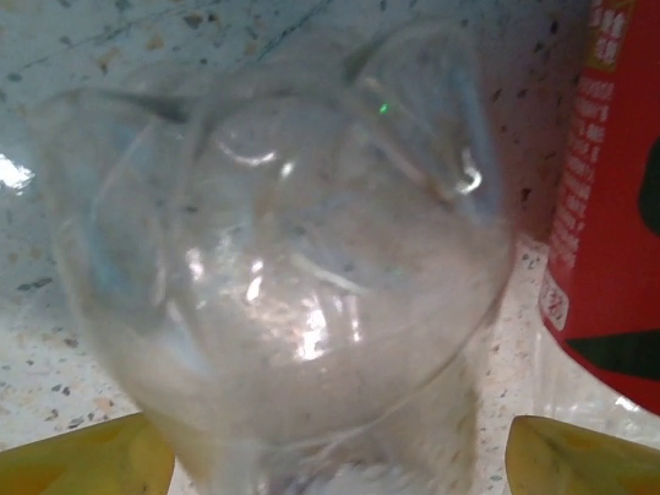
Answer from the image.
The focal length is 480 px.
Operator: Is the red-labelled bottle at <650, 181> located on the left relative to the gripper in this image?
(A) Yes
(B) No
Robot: B
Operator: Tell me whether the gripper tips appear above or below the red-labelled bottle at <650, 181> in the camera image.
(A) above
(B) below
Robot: B
